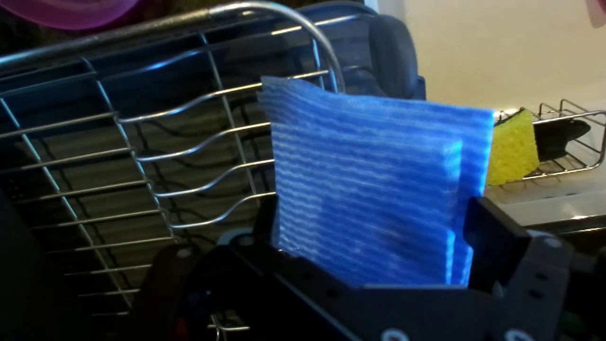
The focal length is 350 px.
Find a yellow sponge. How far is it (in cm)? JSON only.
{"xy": [514, 157], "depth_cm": 37.3}
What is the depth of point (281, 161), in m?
0.236
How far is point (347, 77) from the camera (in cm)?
24.6
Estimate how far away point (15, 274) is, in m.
0.303
